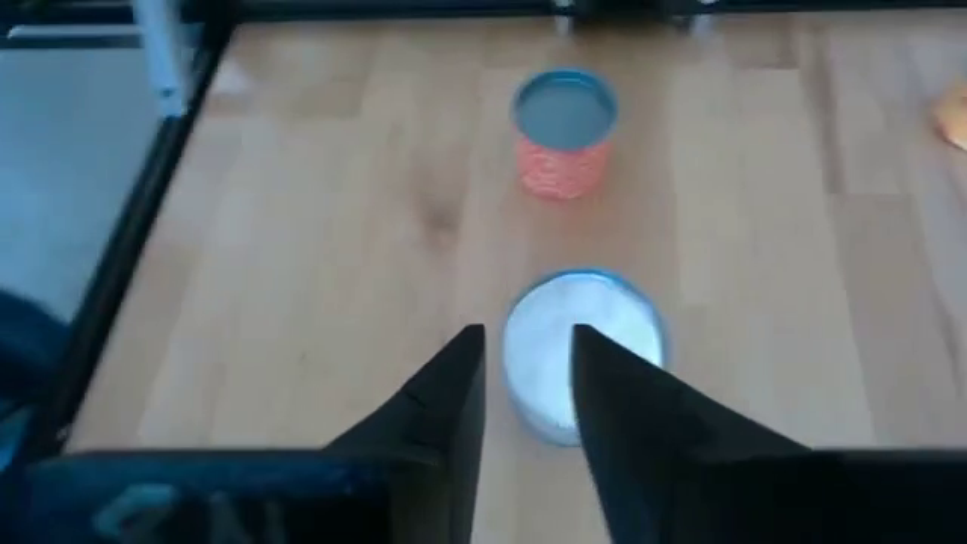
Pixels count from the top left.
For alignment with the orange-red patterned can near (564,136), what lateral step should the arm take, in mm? Around 38 millimetres to the right.
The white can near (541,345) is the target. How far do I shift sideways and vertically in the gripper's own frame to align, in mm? Move the gripper 14 millimetres to the right and 44 millimetres down.
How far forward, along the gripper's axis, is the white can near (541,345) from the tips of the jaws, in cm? 8.0 centimetres along the approach axis.
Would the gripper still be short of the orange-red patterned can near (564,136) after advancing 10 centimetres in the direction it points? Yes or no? yes
